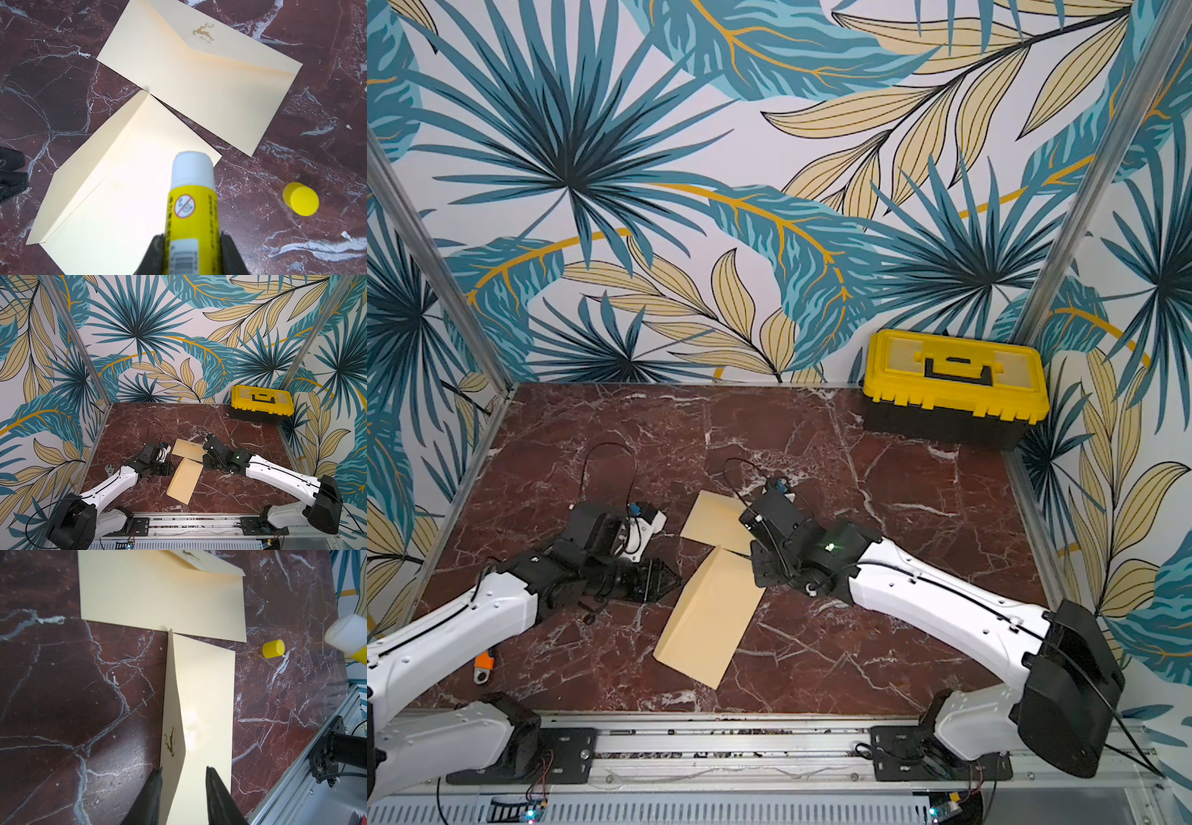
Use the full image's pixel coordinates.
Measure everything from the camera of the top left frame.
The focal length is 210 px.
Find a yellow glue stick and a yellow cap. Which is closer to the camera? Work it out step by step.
Yellow glue stick: pixel (192, 201), depth ≈ 9.1 cm
Yellow cap: pixel (300, 199), depth ≈ 19.5 cm
Depths: 9.1 < 19.5
Closer: yellow glue stick
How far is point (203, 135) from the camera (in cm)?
24.0
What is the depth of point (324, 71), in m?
0.23
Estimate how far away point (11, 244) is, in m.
0.27
